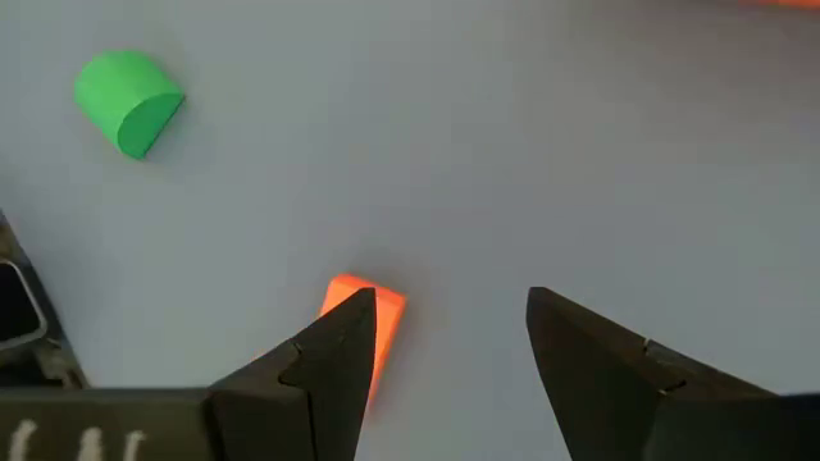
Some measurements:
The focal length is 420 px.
Q1. Pushing the green block at pixel (126, 99) in a straight line until it touches the red-orange block at pixel (387, 320): which way does the green block at pixel (126, 99) travel in the camera's view, right or left?
A1. right

Q2. Reading the picture downward from its upper edge, which comes last, the red-orange block at pixel (387, 320) or the green block at pixel (126, 99)?
A2. the red-orange block

Q3. To have a horizontal scan of the image reach the green block at pixel (126, 99) only after the red-orange block at pixel (387, 320), should it begin at the left or right edge?
A3. right

